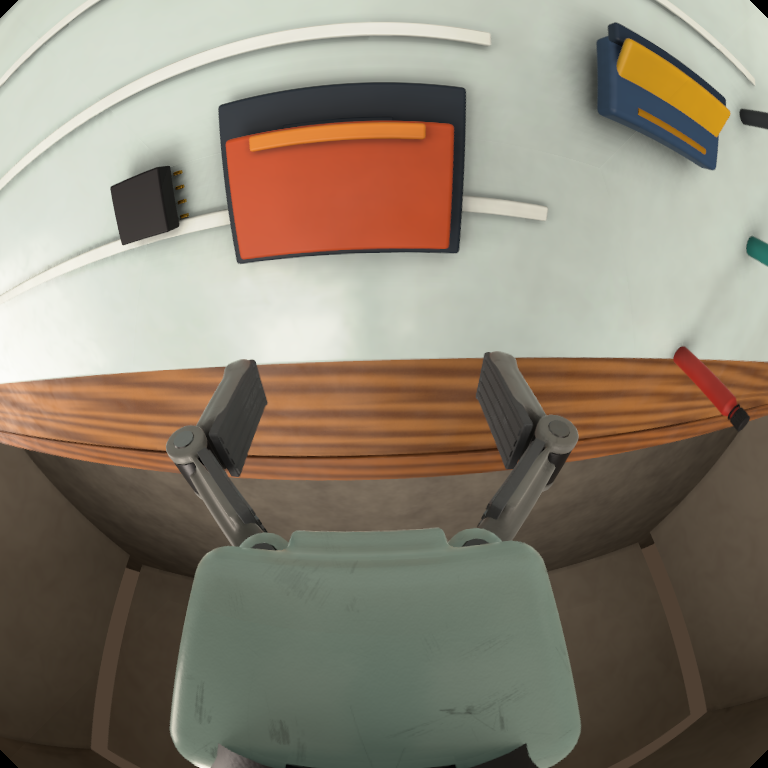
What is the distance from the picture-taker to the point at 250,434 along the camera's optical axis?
0.12 meters

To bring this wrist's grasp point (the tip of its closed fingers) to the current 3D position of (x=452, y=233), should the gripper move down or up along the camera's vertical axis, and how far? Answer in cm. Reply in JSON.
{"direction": "up", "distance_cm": 9.9}

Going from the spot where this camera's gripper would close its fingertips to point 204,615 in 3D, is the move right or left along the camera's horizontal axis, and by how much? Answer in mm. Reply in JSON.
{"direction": "left", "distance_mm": 25}

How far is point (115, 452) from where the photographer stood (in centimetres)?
39.2

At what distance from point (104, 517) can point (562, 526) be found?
4956mm

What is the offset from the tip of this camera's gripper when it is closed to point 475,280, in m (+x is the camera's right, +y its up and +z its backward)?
(0.078, 0.078, -0.098)

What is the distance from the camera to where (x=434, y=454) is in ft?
1.31

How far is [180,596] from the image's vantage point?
10.479ft

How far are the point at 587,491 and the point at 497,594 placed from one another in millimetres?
2826

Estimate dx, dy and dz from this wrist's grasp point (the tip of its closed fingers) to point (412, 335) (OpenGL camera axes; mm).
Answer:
(30, 37, -127)

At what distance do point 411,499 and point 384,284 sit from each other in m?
1.96

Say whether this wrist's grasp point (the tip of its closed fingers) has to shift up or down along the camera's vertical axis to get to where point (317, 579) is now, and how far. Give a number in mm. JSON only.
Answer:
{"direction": "down", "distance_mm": 37}

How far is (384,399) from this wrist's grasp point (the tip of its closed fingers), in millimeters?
207

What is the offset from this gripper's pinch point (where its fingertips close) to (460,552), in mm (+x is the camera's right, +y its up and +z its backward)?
(20, -34, 84)

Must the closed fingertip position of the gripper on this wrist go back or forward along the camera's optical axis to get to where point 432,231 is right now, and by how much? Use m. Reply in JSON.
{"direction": "forward", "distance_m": 0.042}

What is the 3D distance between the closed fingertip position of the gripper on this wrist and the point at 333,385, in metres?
0.20

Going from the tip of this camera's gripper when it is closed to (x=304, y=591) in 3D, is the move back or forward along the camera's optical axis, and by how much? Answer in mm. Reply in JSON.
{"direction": "back", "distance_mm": 91}

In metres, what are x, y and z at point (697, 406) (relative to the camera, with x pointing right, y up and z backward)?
(0.582, -0.042, -0.389)

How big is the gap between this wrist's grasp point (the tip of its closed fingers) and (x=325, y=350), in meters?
0.14

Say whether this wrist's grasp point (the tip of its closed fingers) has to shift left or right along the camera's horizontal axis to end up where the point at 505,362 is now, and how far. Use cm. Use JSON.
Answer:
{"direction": "right", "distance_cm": 5.4}
